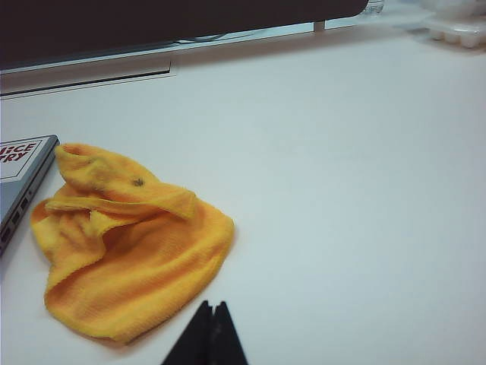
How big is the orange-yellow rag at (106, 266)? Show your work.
Real span ≈ 14.1 cm
Opposite edges: (74, 329), (154, 176)
Span in pixels = √((154 − 74)² + (329 − 176)²) = 173 px
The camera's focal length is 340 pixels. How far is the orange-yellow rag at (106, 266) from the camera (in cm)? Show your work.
Distance from the camera = focal length × real span / span in pixels = 340 × 14.1 / 173 = 27.7 cm
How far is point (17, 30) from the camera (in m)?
0.650
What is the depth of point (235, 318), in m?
0.225
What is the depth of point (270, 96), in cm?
49.5
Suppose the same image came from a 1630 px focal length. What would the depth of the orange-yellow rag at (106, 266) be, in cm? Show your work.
Distance from the camera = focal length × real span / span in pixels = 1630 × 14.1 / 173 = 132.8 cm
